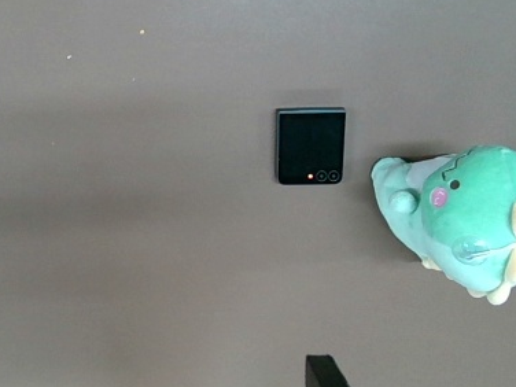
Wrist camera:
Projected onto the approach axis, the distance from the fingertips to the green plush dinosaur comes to 255 millimetres.
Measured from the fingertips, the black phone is 445 millimetres away.
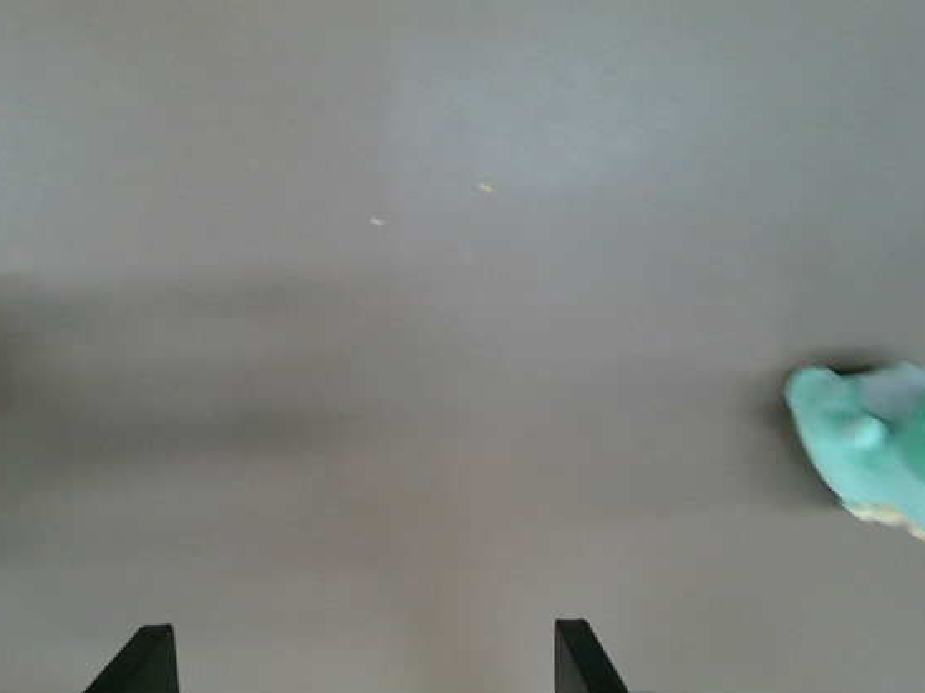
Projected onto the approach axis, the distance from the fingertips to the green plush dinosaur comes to 265 millimetres.
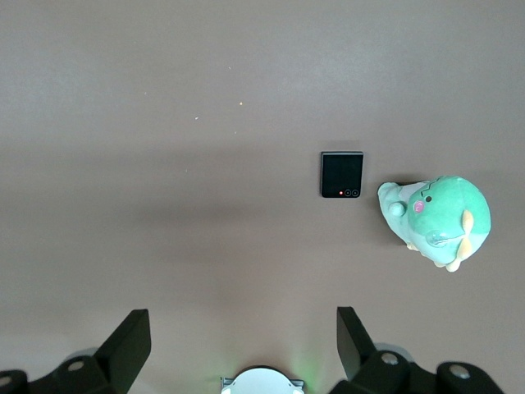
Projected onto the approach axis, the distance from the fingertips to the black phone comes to 412 millimetres.
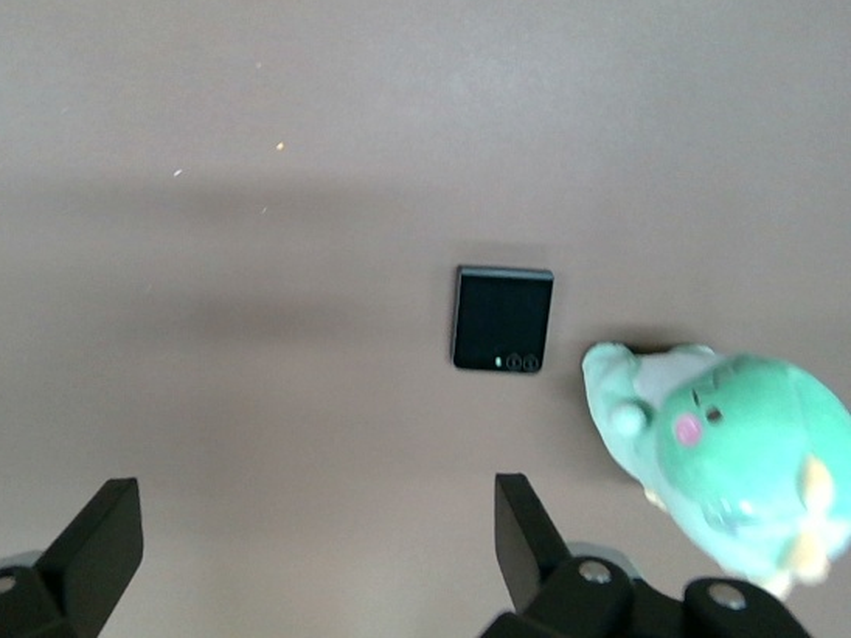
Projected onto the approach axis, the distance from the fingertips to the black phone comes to 303 millimetres.
